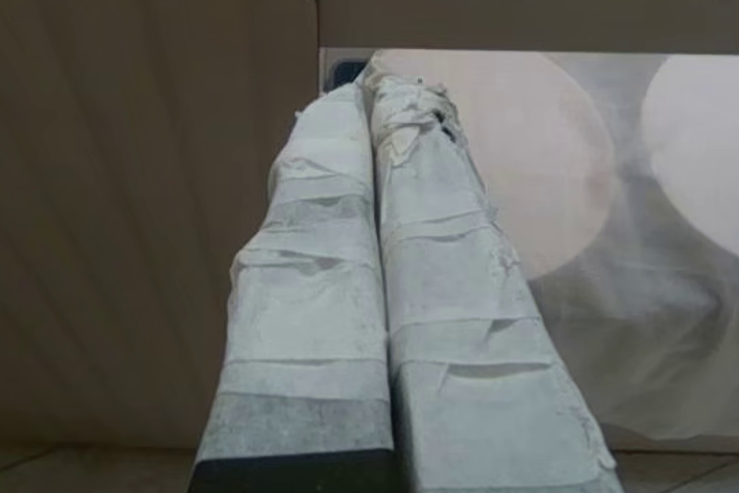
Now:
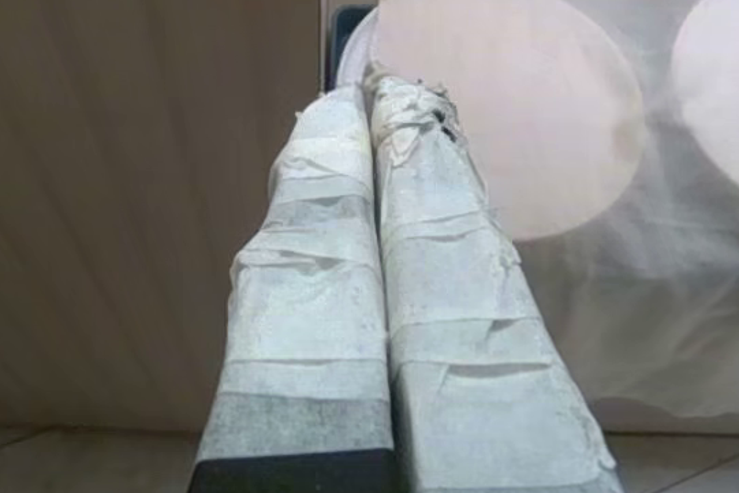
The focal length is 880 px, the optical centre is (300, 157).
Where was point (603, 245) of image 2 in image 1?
[575, 287]
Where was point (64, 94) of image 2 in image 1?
[95, 174]
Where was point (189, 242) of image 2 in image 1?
[200, 290]
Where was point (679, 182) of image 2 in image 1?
[647, 228]
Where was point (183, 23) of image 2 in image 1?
[201, 123]
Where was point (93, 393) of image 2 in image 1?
[106, 416]
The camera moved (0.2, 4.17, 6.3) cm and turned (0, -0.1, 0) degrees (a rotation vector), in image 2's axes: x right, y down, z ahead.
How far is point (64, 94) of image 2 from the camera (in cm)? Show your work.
Same point in image 1: (95, 174)
Lens distortion: small
With the camera's turn undone = (95, 174) rotated by (0, 0.1, 0) degrees = (97, 174)
Disparity in y = 174 - 94 = 80 px
Pixels from centre = 174 - 157 = 17 px
Depth = (focal length · move down - pixels from centre · move ahead) / disparity = (880 · 4.17 - 17 · 6.3) / 80 = (3669.6 - 107.1) / 80 = 3562.5 / 80 = 44.5 cm
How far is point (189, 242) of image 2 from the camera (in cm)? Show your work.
Same point in image 1: (200, 290)
Lens distortion: small
With the camera's turn undone = (200, 290) rotated by (0, 0.1, 0) degrees = (202, 290)
Disparity in y = 290 - 242 = 48 px
Pixels from centre = 290 - 157 = 133 px
Depth = (focal length · move down - pixels from centre · move ahead) / disparity = (880 · 4.17 - 133 · 6.3) / 48 = (3669.6 - 837.9) / 48 = 2831.7 / 48 = 59.0 cm
